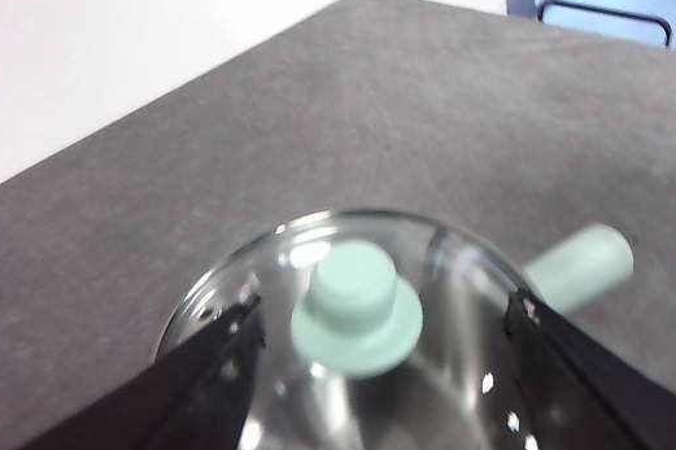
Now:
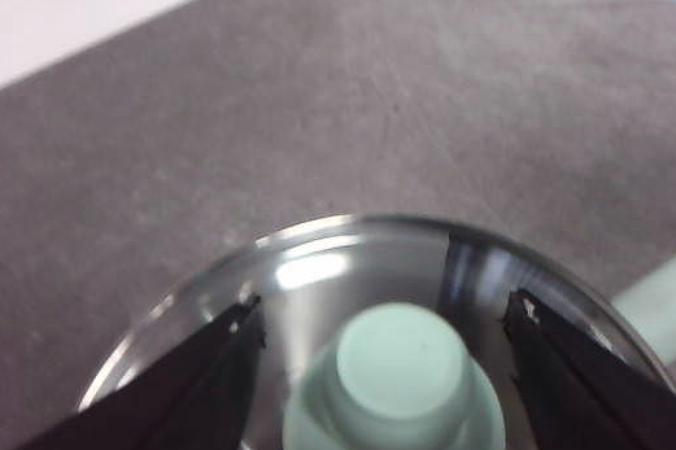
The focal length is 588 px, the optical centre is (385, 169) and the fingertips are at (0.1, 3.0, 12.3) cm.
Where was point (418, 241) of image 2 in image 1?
[385, 229]
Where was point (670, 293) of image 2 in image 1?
[567, 258]
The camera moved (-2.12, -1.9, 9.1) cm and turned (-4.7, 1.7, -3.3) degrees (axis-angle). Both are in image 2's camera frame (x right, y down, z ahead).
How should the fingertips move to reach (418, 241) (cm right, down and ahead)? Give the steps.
Match in image 1: (385, 229)
Lens distortion: small
With the camera's turn undone = (385, 229) rotated by (4.7, -1.7, 3.3) degrees = (366, 180)
Shift in y = 180 - 241 = -61 px
Pixels from centre = 180 - 169 = 11 px
Depth = (focal length × move down - pixels from centre × move ahead) / shift = (588 × (-1.9) - 11 × 9.1) / (-61) = (-1117.2 - 100.1) / (-61) = -1217.3 / (-61) = 20.0 cm
Right of the camera = (x - centre x) × depth / focal length = (418 - 385) × 20.0 / 588 = 1.1 cm
Down from the camera = (y - centre y) × depth / focal length = (241 - 169) × 20.0 / 588 = 2.4 cm
From the fingertips = (right, down, depth) - fingertips = (1.1, 2.4, 20.0) - (0.1, 3.0, 12.3) = (1.0, -0.6, 7.7) cm
If I closed now, would that point be between the fingertips? no
